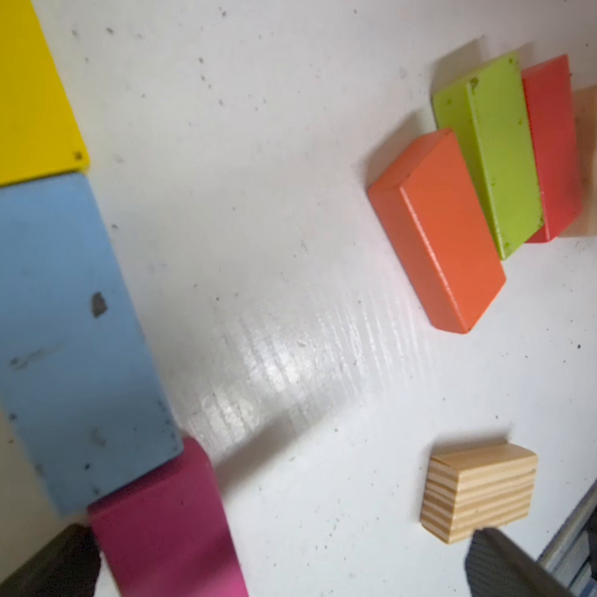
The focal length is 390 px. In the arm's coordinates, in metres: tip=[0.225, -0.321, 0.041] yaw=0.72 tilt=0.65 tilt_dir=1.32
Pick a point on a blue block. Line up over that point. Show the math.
Blue block: at (15, 246)
Spot straight below the gripper: (239, 495)
Gap right in the image ≈ -0.051 m
Gap up in the image ≈ 0.066 m
Image right, in the arm's axes = (cos(yaw), sin(yaw)) = (cos(0.72), sin(0.72)) = (0.752, 0.659)
Image up, in the arm's axes = (-sin(yaw), cos(yaw)) = (-0.659, 0.752)
Move = gap right × image right + gap up × image up = -0.051 × (0.752, 0.659) + 0.066 × (-0.659, 0.752) = (-0.082, 0.016) m
Target = tip + move = (0.225, -0.321) + (-0.082, 0.016) = (0.143, -0.305) m
Length of the move = √((-0.082)² + 0.016²) = 0.084 m
Lined up before the move (within 0.02 m)? 0.084 ≥ 0.02, so no
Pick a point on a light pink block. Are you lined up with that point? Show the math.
Light pink block: at (158, 524)
Spot straight below the gripper: (239, 495)
Gap right in the image ≈ -0.027 m
Gap up in the image ≈ 0.007 m (as if seen from straight overhead; perspective puts the point's pixel below the landing spot)
Image right, in the arm's axes = (cos(yaw), sin(yaw)) = (cos(0.72), sin(0.72)) = (0.752, 0.659)
Image up, in the arm's axes = (-sin(yaw), cos(yaw)) = (-0.659, 0.752)
Move = gap right × image right + gap up × image up = -0.027 × (0.752, 0.659) + 0.007 × (-0.659, 0.752) = (-0.025, -0.013) m
Target = tip + move = (0.225, -0.321) + (-0.025, -0.013) = (0.200, -0.334) m
Length of the move = √((-0.025)² + (-0.013)²) = 0.028 m
Lined up (within 0.02 m)? 0.028 ≥ 0.02, so no
